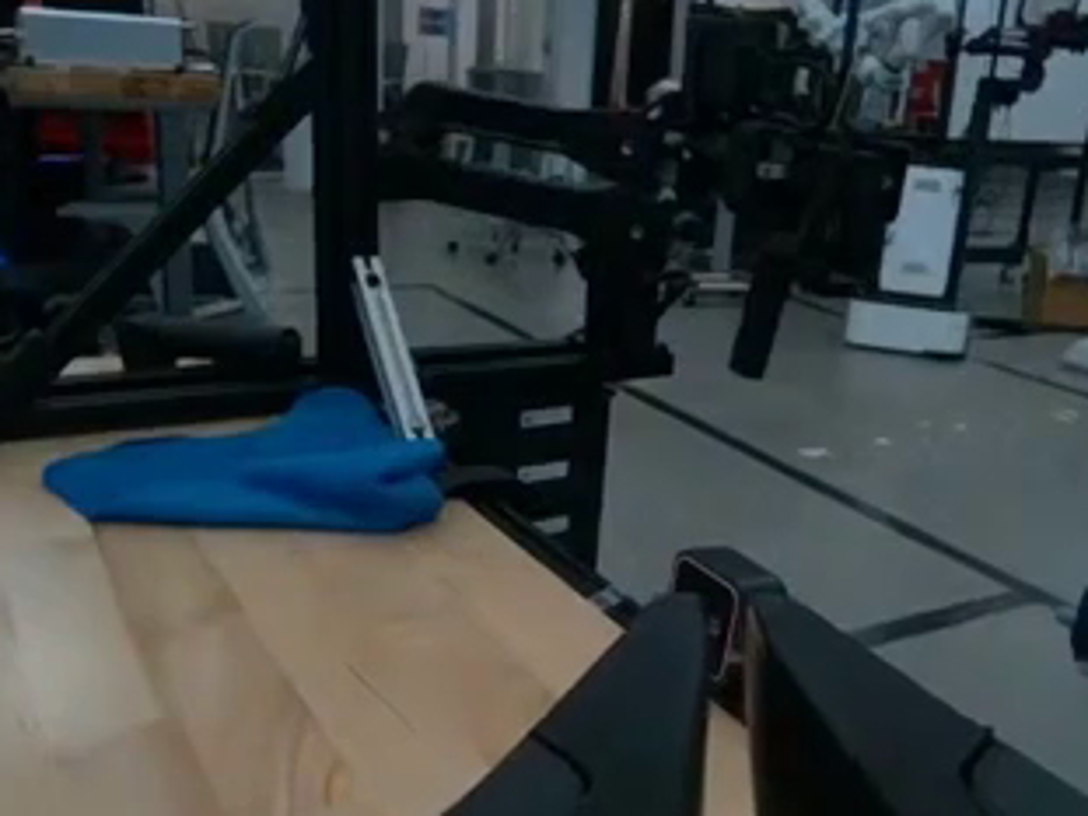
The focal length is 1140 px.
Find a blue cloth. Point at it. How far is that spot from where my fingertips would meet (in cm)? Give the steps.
Where the fingertips would meet: at (744, 662), depth ≈ 11.0 cm
Blue cloth: at (257, 478), depth ≈ 63.5 cm
Ahead = object depth - fingertip depth = 63.5 - 11.0 = 52.5 cm
Right of the fingertips ≈ -22.4 cm
Down from the fingertips ≈ -1.1 cm
Total distance = √(ahead² + right² + down²) = √(52.5² + (-22.4)² + (-1.1)²) = 57.1 cm
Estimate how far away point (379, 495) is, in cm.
60.9
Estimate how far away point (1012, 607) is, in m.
2.637
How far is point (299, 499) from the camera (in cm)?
62.0
